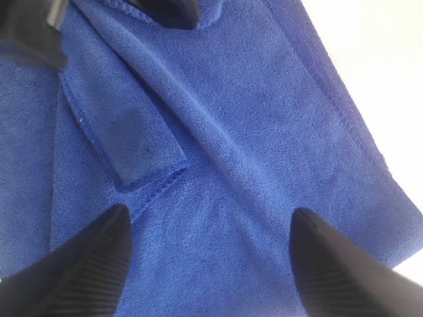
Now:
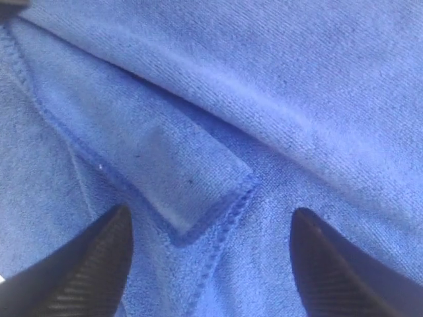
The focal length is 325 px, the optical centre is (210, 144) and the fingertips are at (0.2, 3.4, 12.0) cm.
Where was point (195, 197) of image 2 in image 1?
[147, 161]
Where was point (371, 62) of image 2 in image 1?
[275, 120]
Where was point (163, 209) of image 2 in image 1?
[119, 164]
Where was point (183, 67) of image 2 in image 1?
[169, 78]
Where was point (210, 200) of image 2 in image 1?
[156, 166]
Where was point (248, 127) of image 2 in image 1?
[196, 130]
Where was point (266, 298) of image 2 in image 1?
[162, 252]
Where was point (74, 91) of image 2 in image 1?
[84, 62]
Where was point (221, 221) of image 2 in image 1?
[153, 187]
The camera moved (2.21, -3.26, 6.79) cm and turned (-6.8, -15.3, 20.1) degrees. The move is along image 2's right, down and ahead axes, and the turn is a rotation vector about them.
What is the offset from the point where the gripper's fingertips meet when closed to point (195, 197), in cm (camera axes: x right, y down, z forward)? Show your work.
In image 1: (147, 161)
Lens distortion: small
Corrected for the turn = (147, 161) rotated by (6.8, 15.3, -20.1) degrees = (236, 128)
Parallax in y = 128 − 197 = -69 px
Pixels from centre = 128 − 144 = -16 px
Depth = (focal length × move down − pixels from centre × move ahead) ÷ parallax = (325 × (-3.26) − (-16) × 6.79) ÷ (-69) = (-1059.5 − (-108.64)) ÷ (-69) = -950.86 ÷ (-69) = 13.8 cm
Right of the camera = (x − centre x) × depth ÷ focal length = (195 − 210) × 13.8 ÷ 325 = -0.6 cm
Down from the camera = (y − centre y) × depth ÷ focal length = (197 − 144) × 13.8 ÷ 325 = 2.3 cm
From the fingertips = (right, down, depth) − fingertips = (-0.6, 2.3, 13.8) − (0.2, 3.4, 12.0) = (-0.8, -1.1, 1.8) cm
Would closing now pinch that exact spot? no
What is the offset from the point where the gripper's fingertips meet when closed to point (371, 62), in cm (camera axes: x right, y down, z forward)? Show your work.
In image 1: (275, 120)
Lens distortion: small
Corrected for the turn = (275, 120) rotated by (6.8, 15.3, -20.1) degrees = (352, 37)
Parallax in y = 37 − 62 = -25 px
Pixels from centre = 37 − 144 = -107 px
Depth = (focal length × move down − pixels from centre × move ahead) ÷ parallax = (325 × (-3.26) − (-107) × 6.79) ÷ (-25) = (-1059.5 − (-726.53)) ÷ (-25) = -332.97 ÷ (-25) = 13.3 cm
Right of the camera = (x − centre x) × depth ÷ focal length = (371 − 210) × 13.3 ÷ 325 = 6.6 cm
Down from the camera = (y − centre y) × depth ÷ focal length = (62 − 144) × 13.3 ÷ 325 = -3.4 cm
From the fingertips = (right, down, depth) − fingertips = (6.6, -3.4, 13.3) − (0.2, 3.4, 12.0) = (6.4, -6.8, 1.3) cm
Would closing now pinch that exact spot? no
